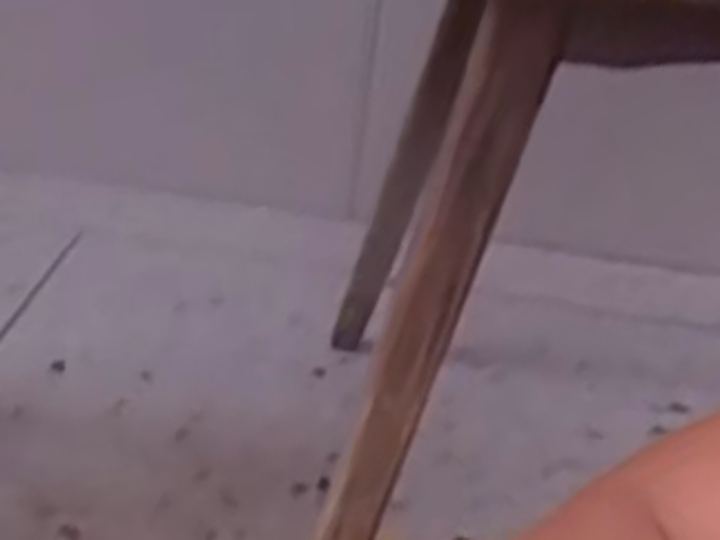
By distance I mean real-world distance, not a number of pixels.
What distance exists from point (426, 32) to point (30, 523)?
0.992 m

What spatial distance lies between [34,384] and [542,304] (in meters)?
0.616

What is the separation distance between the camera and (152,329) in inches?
63.25

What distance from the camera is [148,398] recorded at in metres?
1.446

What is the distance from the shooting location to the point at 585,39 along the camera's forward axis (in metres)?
0.866

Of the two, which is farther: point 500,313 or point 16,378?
point 500,313

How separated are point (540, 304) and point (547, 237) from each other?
0.262 ft

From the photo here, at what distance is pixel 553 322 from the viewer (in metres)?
1.690

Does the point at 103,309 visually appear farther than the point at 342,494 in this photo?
Yes

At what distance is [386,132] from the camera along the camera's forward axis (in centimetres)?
206.7

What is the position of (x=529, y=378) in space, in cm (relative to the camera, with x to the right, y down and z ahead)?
(18.2, 11.7, 156.2)

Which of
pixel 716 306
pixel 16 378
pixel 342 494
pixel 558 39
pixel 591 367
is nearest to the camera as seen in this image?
pixel 558 39

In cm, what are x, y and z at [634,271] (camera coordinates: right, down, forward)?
(33.5, 0.1, 177.6)

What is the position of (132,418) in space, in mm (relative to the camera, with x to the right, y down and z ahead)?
(-228, 149, 1403)

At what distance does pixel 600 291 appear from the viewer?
5.735 ft

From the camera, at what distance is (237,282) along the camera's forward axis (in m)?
1.761

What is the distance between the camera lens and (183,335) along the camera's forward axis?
63.40 inches

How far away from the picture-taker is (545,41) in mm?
866

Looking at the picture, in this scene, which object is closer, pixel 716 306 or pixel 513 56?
pixel 513 56

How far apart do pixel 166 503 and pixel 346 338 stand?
15.99 inches

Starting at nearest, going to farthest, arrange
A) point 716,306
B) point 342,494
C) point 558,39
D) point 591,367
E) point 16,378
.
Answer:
point 558,39, point 342,494, point 16,378, point 591,367, point 716,306

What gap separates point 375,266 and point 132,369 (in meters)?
0.283

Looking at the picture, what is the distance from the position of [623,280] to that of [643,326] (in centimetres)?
6.6
